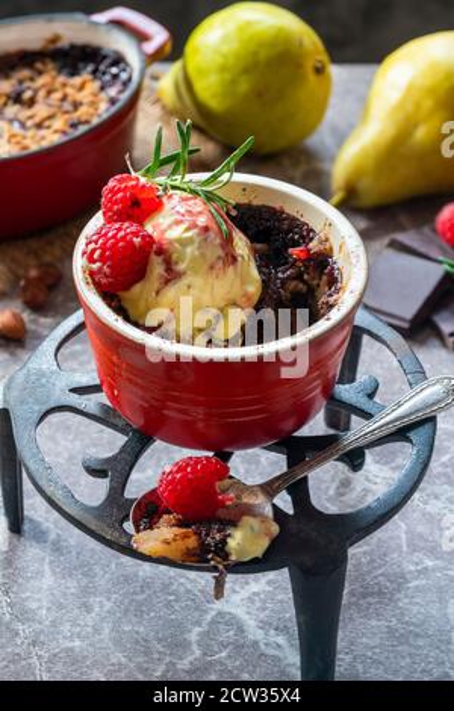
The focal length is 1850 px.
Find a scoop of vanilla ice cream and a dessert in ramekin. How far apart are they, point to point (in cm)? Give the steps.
Scoop of vanilla ice cream: at (194, 270), depth ≈ 57.4 cm
Dessert in ramekin: at (235, 371), depth ≈ 56.7 cm
Offset across the image ≈ 3.4 cm
Depth offset = 57.4 − 56.7 = 0.7 cm
Distance = √(offset across the image² + depth offset²) = √(3.4² + 0.7²) = 3.5 cm
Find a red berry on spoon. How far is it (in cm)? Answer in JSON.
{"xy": [194, 487], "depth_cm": 57.7}
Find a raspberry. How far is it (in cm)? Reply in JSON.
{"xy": [117, 256], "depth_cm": 57.0}
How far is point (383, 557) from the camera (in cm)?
67.1
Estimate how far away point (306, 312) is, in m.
0.60
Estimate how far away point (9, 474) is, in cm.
65.7
